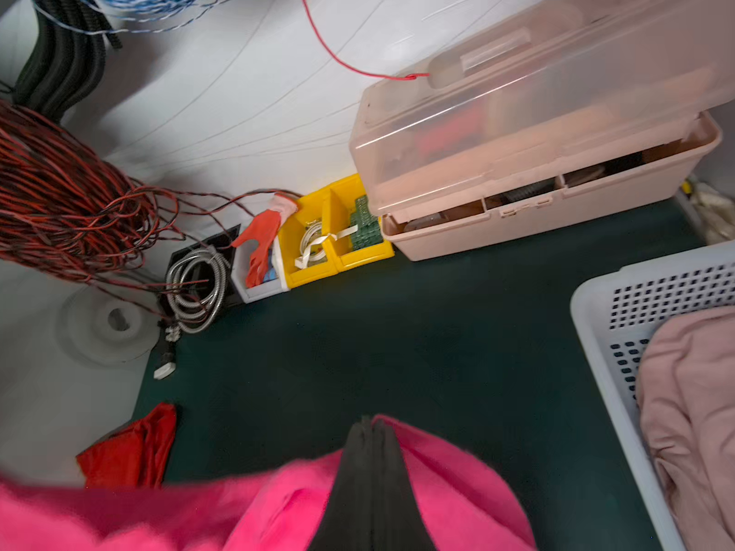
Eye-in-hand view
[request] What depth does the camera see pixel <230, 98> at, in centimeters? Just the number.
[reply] 52.9
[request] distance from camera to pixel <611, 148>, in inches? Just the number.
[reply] 14.8
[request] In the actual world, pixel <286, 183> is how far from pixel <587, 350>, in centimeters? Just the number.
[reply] 61.2
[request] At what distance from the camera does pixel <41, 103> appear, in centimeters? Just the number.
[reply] 38.6
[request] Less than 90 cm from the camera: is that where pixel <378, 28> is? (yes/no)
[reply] Yes.
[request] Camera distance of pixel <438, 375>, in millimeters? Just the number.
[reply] 484
